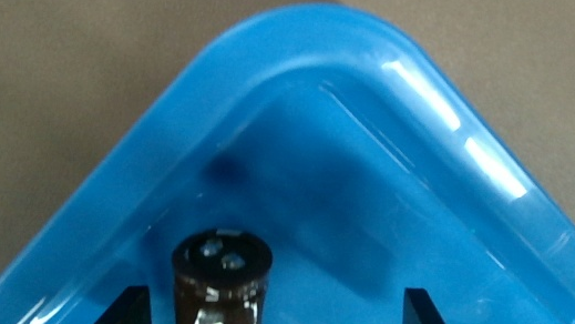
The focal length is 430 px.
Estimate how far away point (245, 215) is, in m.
0.14
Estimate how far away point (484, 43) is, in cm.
13.0
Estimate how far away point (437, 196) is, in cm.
14.4
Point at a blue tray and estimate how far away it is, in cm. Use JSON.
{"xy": [314, 133], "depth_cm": 13.2}
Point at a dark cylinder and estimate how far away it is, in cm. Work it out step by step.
Pixel: (223, 265)
Opposite edges: (176, 320), (260, 320)
Span in the image = 260 − 176 = 84 px
True span ≈ 2.4 cm
Distance = focal length × true span ÷ span in the image = 430 × 2.4 ÷ 84 = 12.3 cm
